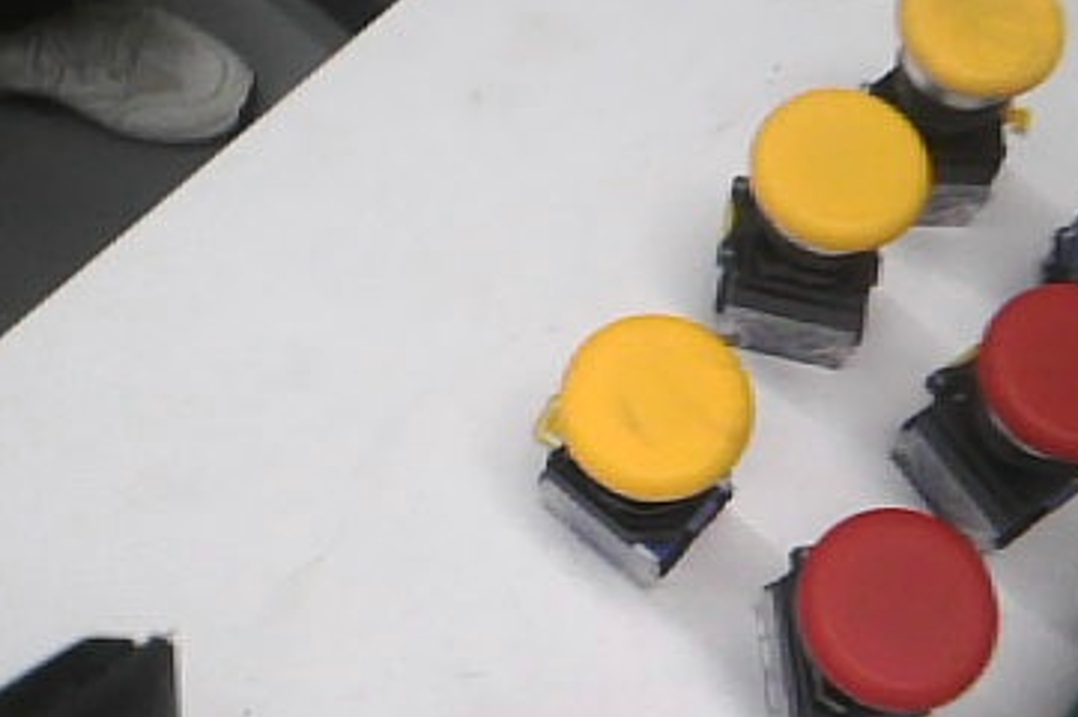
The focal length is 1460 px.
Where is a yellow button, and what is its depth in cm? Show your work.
Location: (843, 168)
Endpoints: (777, 109), (900, 231)
Span in the image = √((900 - 777)² + (231 - 109)²) = 173 px
Physical span ≈ 3.8 cm
Depth = focal length × physical span / span in the image = 1460 × 3.8 / 173 = 32.1 cm
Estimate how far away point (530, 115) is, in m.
0.389
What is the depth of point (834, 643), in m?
0.272
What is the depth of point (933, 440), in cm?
33.8
